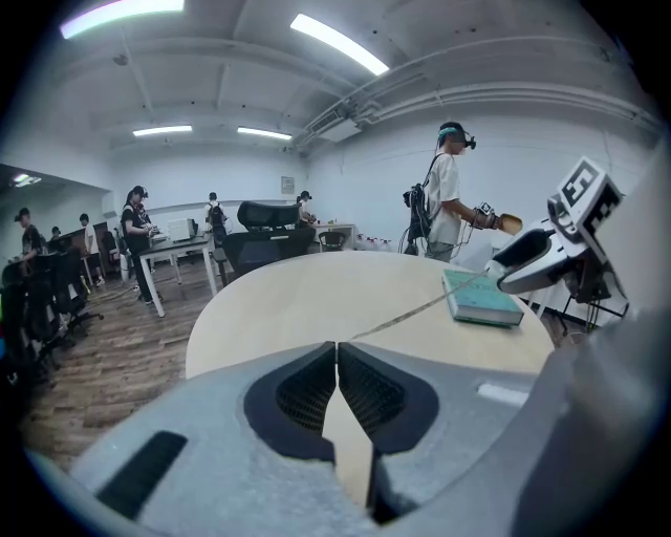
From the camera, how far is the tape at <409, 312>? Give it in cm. That's 35.0 cm.
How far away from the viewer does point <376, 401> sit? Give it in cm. Its depth is about 6.3 cm.
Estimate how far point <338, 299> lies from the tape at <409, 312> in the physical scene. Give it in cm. They're about 18.5 cm apart.
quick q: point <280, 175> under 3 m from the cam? No.
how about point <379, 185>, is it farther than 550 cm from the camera No.
